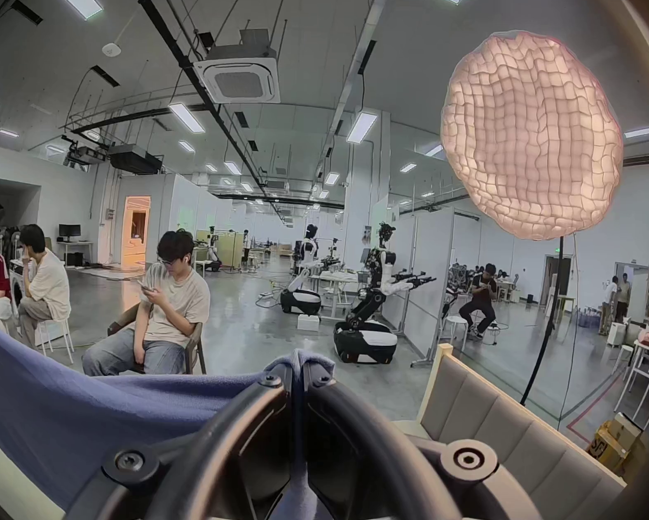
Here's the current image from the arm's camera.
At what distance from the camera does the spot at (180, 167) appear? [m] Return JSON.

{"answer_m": 6.44}

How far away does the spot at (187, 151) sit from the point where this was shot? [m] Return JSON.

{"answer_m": 6.15}

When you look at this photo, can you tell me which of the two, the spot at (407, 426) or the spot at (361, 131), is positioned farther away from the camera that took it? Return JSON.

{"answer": "spot at (361, 131)"}

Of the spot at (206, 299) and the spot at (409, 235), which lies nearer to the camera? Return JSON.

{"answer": "spot at (206, 299)"}

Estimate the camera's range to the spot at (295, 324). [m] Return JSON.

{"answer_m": 3.45}

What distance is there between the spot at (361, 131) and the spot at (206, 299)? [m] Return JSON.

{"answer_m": 3.98}

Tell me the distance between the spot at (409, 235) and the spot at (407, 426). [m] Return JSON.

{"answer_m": 2.92}

